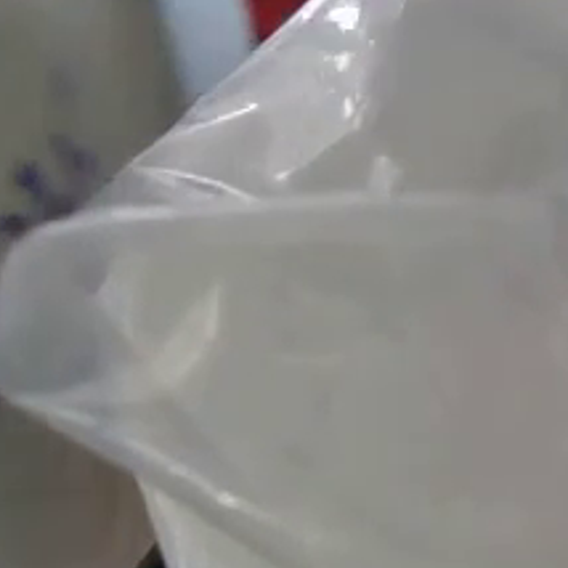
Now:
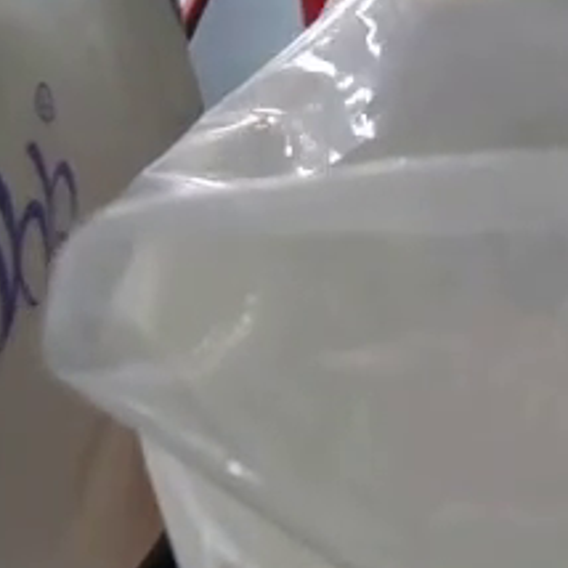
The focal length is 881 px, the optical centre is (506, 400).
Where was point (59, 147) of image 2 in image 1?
[76, 136]
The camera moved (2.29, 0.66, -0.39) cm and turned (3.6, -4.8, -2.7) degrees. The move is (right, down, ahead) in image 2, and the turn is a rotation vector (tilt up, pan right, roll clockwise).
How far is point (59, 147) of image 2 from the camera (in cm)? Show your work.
Same point in image 1: (76, 136)
Lens distortion: small
Without the rotation = (76, 136) rotated by (-3.6, 4.8, 2.7) degrees = (181, 186)
Parallax in x = 181 - 59 = 122 px
Pixels from centre = 181 - 506 = -325 px
Depth = (focal length * move right - pixels from centre * move ahead) / parallax = (881 * 2.29 - (-325) * (-0.39)) / 122 = (2017.49 - 126.75) / 122 = 1890.74 / 122 = 15.5 cm
